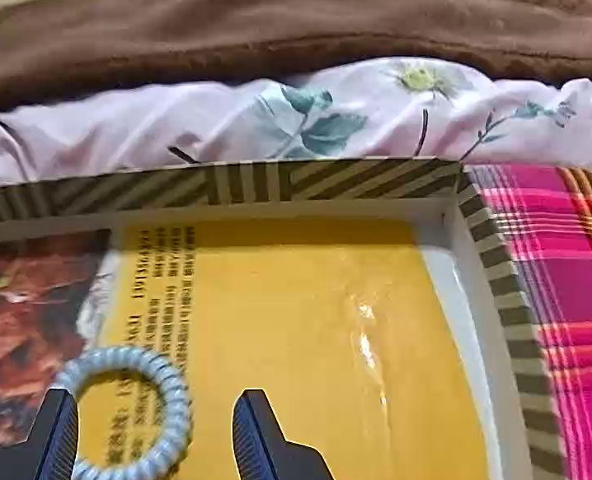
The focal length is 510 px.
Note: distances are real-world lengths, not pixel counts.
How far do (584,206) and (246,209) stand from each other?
0.179m

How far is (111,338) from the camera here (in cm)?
18.0

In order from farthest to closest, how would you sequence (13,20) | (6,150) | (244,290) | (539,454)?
(13,20)
(6,150)
(244,290)
(539,454)

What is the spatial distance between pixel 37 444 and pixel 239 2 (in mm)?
502

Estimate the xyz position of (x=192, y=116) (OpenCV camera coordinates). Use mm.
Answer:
(-73, -91, 361)

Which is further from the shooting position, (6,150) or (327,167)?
(6,150)

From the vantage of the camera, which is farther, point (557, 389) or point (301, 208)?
point (301, 208)

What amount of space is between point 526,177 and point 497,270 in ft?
0.328

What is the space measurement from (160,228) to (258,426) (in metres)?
0.129

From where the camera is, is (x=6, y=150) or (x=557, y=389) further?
(x=6, y=150)

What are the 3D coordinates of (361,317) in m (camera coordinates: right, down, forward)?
(0.025, 0.028, 0.190)

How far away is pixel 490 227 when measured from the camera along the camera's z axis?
180mm

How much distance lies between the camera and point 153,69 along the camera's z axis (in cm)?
39.4

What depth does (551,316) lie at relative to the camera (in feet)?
0.642

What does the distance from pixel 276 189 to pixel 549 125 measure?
0.907 ft

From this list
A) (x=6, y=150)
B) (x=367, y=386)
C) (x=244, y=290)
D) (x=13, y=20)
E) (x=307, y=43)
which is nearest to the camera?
(x=367, y=386)

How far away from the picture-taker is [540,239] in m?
0.223

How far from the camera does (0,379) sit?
165mm

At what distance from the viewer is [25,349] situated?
17.5 centimetres

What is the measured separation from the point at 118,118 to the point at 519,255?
290 mm

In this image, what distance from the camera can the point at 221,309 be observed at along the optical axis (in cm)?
19.1

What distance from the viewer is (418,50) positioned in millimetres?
423

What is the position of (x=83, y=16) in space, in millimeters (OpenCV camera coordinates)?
(-216, -252, 483)
